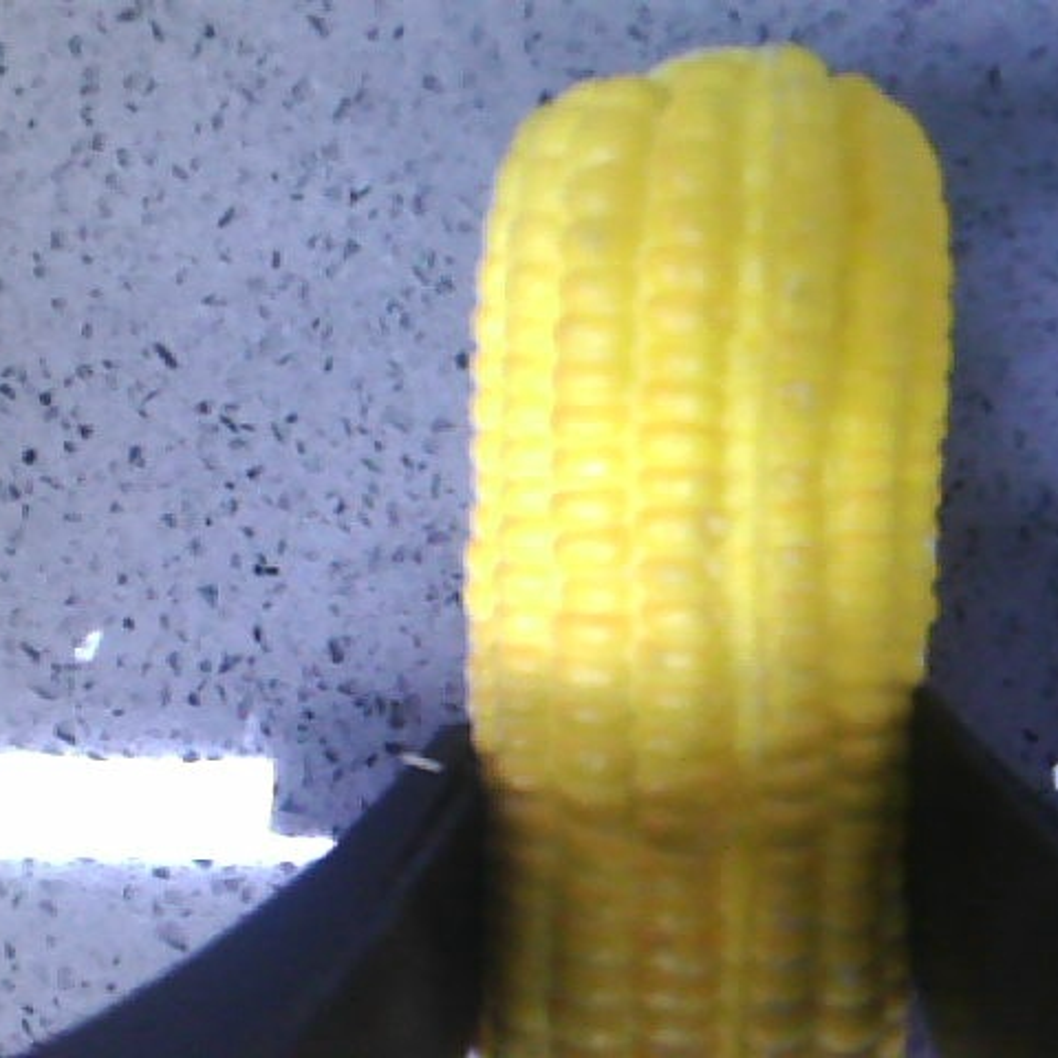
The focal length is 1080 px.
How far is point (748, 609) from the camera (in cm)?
9.6
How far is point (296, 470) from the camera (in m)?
0.138
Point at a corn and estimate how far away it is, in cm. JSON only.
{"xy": [713, 318], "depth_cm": 9.5}
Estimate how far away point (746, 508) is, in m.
0.096
